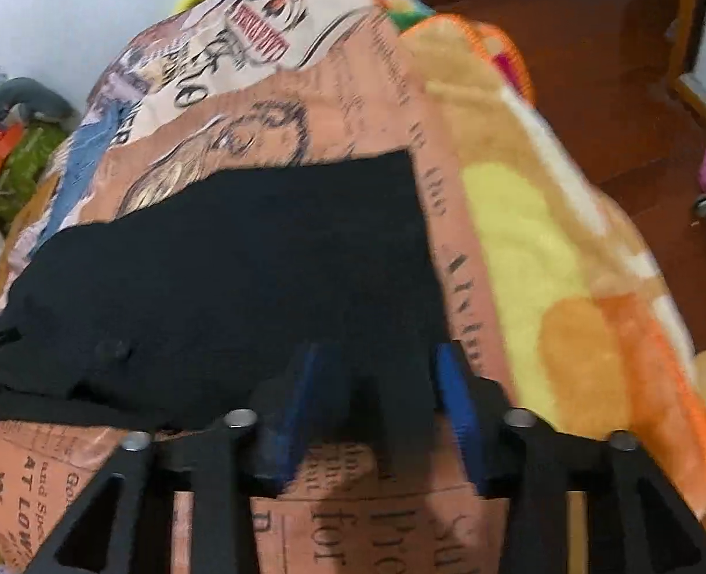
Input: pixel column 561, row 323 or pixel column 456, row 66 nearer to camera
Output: pixel column 561, row 323
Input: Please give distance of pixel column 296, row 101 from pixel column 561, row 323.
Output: ~30.4 cm
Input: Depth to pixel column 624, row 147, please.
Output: ~72.1 cm
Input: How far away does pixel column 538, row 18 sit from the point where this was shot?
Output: ~103.9 cm
